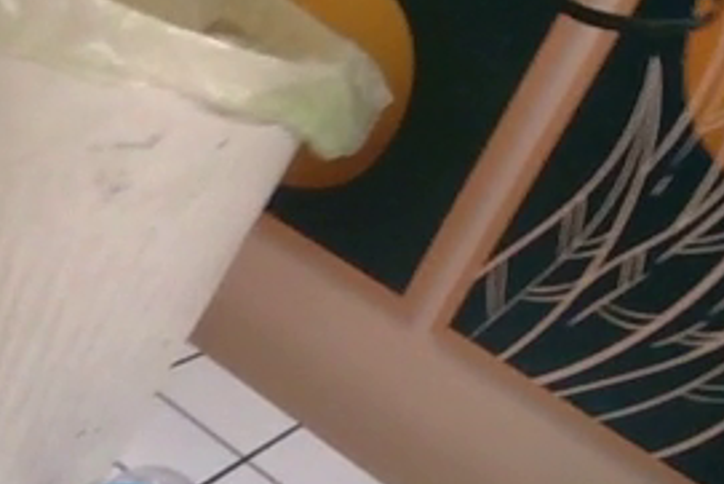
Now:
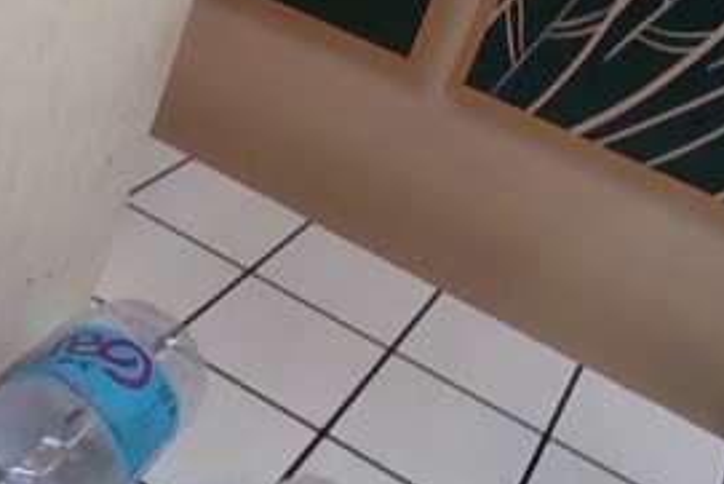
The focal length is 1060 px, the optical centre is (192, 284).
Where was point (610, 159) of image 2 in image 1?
[565, 409]
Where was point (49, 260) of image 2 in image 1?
[101, 418]
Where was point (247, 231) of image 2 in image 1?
[245, 424]
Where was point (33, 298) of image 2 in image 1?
[80, 448]
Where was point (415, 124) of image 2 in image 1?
[401, 354]
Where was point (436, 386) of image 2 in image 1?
out of view
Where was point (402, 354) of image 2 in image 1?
out of view
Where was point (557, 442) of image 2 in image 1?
out of view
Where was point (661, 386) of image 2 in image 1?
out of view
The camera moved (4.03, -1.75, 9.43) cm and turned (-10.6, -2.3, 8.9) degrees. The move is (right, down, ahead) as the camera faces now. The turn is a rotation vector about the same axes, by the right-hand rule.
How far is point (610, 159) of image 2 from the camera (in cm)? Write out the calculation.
Same point in image 1: (565, 409)
Lens distortion: small
Corrected for the turn = (565, 409) rotated by (10.6, 2.3, -8.9) degrees = (613, 150)
Disparity in y = 150 − 159 = -9 px, too small to triangulate
Estimated depth ≈ 68.2 cm
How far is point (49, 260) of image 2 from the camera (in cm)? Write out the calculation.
Same point in image 1: (101, 418)
Lens distortion: small
Corrected for the turn = (101, 418) rotated by (10.6, 2.3, -8.9) degrees = (151, 231)
Disparity in x = 151 − 49 = 102 px
Pixels from centre = 151 − 192 = -41 px
Depth = (focal length × move right − pixels from centre × move ahead) / disparity = (1060 × 4.03 − (-41) × 9.43) / 102 = (4271.8 − (-386.63)) / 102 = 4658.43 / 102 = 45.7 cm
